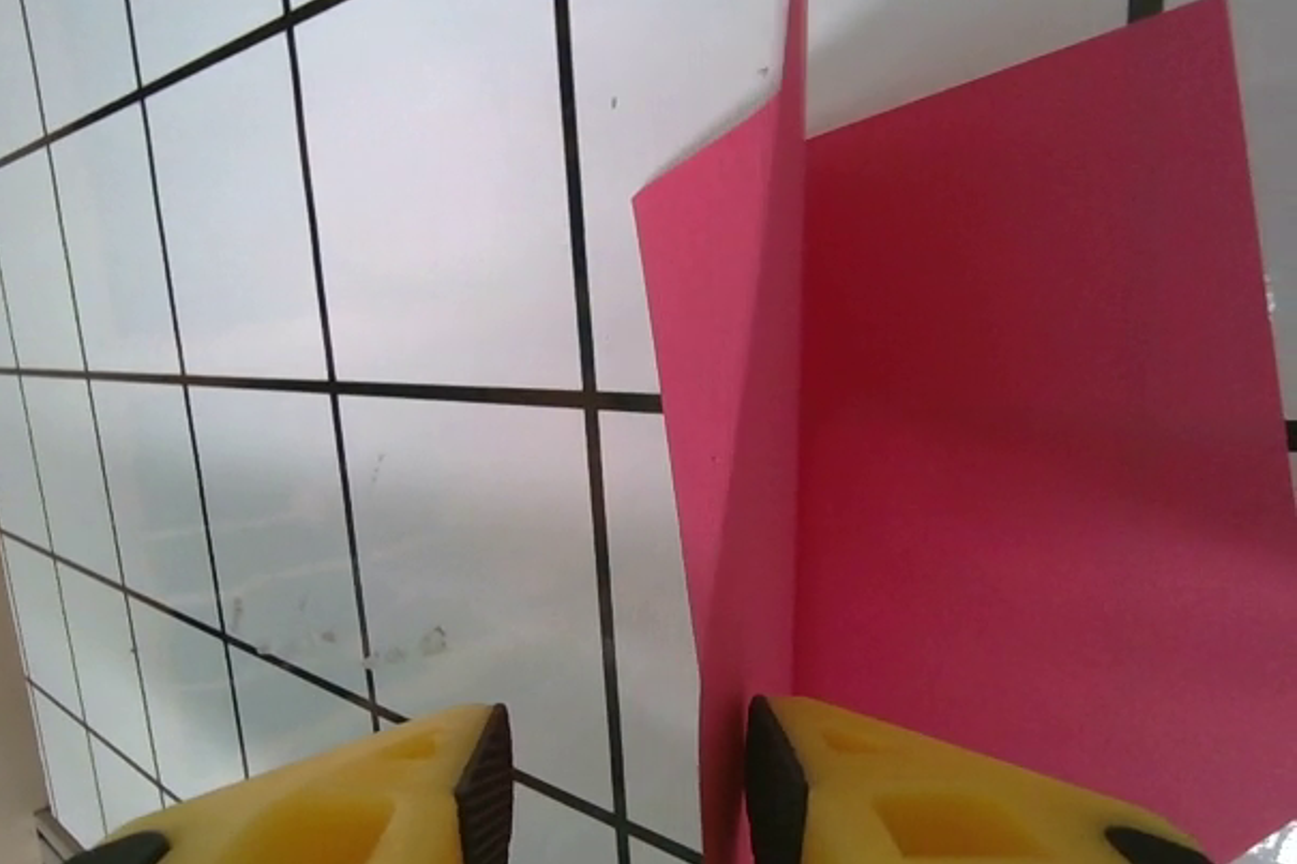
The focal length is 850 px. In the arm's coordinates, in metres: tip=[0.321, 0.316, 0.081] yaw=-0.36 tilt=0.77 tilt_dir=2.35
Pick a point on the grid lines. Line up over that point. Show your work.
Grid lines: pixel (341, 444)
Where the gripper would land: (888, 580)
Offset right in the image ≈ -0.165 m
Offset up in the image ≈ 0.006 m
Image right, in the arm's axes = (cos(yaw), sin(yaw)) = (cos(-0.36), sin(-0.36)) = (0.936, -0.352)
Image up, in the arm's axes = (-sin(yaw), cos(yaw)) = (0.352, 0.936)
Move = offset right × image right + offset up × image up = -0.165 × (0.936, -0.352) + 0.006 × (0.352, 0.936) = (-0.152, 0.064) m
New position = tip + move = (0.321, 0.316) + (-0.152, 0.064) = (0.169, 0.380) m
Length of the move = √((-0.152)² + 0.064²) = 0.165 m
Lined up already (within 0.02 m)? 0.165 ≥ 0.02, so no
